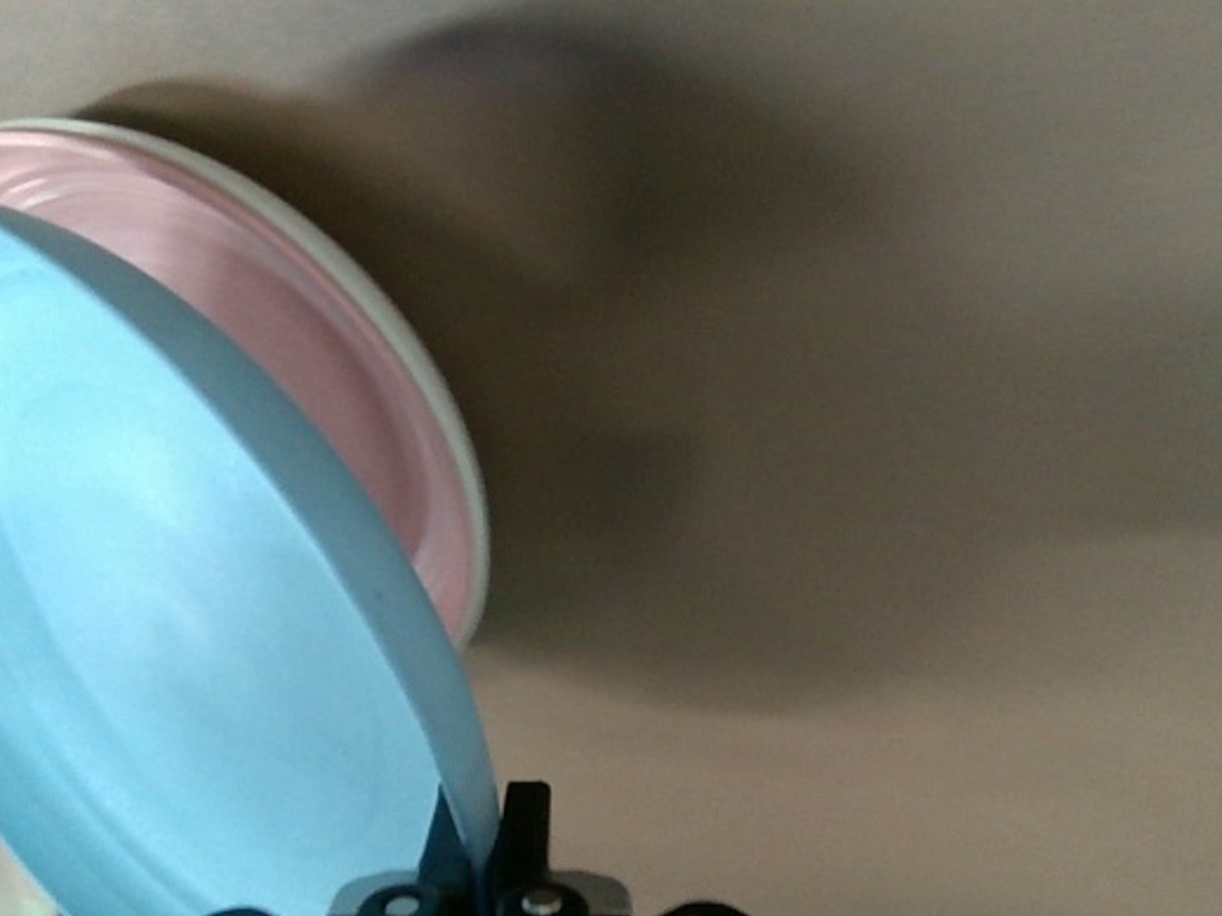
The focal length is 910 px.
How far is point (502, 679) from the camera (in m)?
0.317
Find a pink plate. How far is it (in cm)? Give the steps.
Pixel: (135, 194)
Opposite edges: (3, 129), (484, 512)
Apparent size = sqrt((484 - 3)**2 + (512 - 129)**2) = 615 px
Real size ~ 13.9 cm
Depth = focal length * real size / apparent size = 910 * 13.9 / 615 = 20.6 cm
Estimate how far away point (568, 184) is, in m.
0.196
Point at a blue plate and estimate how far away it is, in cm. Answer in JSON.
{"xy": [140, 606], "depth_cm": 19.5}
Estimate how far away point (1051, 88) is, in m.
0.153
